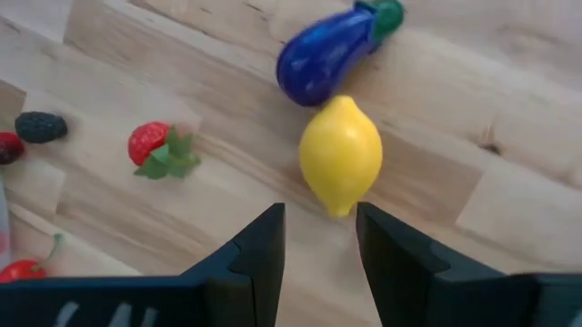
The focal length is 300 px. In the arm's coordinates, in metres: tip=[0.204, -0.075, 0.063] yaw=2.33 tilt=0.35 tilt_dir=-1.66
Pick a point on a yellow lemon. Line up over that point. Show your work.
Yellow lemon: pixel (341, 168)
Where the gripper would land: (336, 192)
Offset right in the picture ≈ 0.002 m
Offset up in the picture ≈ 0.013 m
Picture right, in the arm's axes = (cos(yaw), sin(yaw)) = (cos(2.33), sin(2.33)) = (-0.688, 0.725)
Picture up, in the arm's axes = (-sin(yaw), cos(yaw)) = (-0.725, -0.688)
Move = offset right * picture right + offset up * picture up = 0.002 * (-0.688, 0.725) + 0.013 * (-0.725, -0.688) = (-0.011, -0.007) m
Target = tip + move = (0.204, -0.075) + (-0.011, -0.007) = (0.193, -0.082) m
Length of the move = sqrt((-0.011)^2 + (-0.007)^2) = 0.013 m
Lined up before the move (within 0.02 m)? 0.013 < 0.02, so yes
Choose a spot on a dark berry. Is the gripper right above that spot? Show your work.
Dark berry: pixel (41, 125)
Where the gripper would land: (336, 192)
Offset right in the picture ≈ -0.203 m
Offset up in the picture ≈ 0.036 m
Picture right, in the arm's axes = (cos(yaw), sin(yaw)) = (cos(2.33), sin(2.33)) = (-0.688, 0.725)
Picture up, in the arm's axes = (-sin(yaw), cos(yaw)) = (-0.725, -0.688)
Move = offset right * picture right + offset up * picture up = -0.203 * (-0.688, 0.725) + 0.036 * (-0.725, -0.688) = (0.114, -0.172) m
Target = tip + move = (0.204, -0.075) + (0.114, -0.172) = (0.318, -0.247) m
Length of the move = sqrt(0.114^2 + (-0.172)^2) = 0.206 m
Lined up (within 0.02 m)? 0.206 >= 0.02, so no
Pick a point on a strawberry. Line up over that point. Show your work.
Strawberry: pixel (159, 145)
Where the gripper would land: (336, 192)
Offset right in the picture ≈ -0.107 m
Offset up in the picture ≈ 0.023 m
Picture right, in the arm's axes = (cos(yaw), sin(yaw)) = (cos(2.33), sin(2.33)) = (-0.688, 0.725)
Picture up, in the arm's axes = (-sin(yaw), cos(yaw)) = (-0.725, -0.688)
Move = offset right * picture right + offset up * picture up = -0.107 * (-0.688, 0.725) + 0.023 * (-0.725, -0.688) = (0.057, -0.093) m
Target = tip + move = (0.204, -0.075) + (0.057, -0.093) = (0.261, -0.168) m
Length of the move = sqrt(0.057^2 + (-0.093)^2) = 0.109 m
Lined up before the move (within 0.02 m)? 0.109 >= 0.02, so no
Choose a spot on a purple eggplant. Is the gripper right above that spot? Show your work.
Purple eggplant: pixel (327, 56)
Where the gripper would land: (336, 192)
Offset right in the picture ≈ -0.006 m
Offset up in the picture ≈ 0.069 m
Picture right, in the arm's axes = (cos(yaw), sin(yaw)) = (cos(2.33), sin(2.33)) = (-0.688, 0.725)
Picture up, in the arm's axes = (-sin(yaw), cos(yaw)) = (-0.725, -0.688)
Move = offset right * picture right + offset up * picture up = -0.006 * (-0.688, 0.725) + 0.069 * (-0.725, -0.688) = (-0.046, -0.052) m
Target = tip + move = (0.204, -0.075) + (-0.046, -0.052) = (0.158, -0.127) m
Length of the move = sqrt((-0.046)^2 + (-0.052)^2) = 0.069 m
Lined up (within 0.02 m)? 0.069 >= 0.02, so no
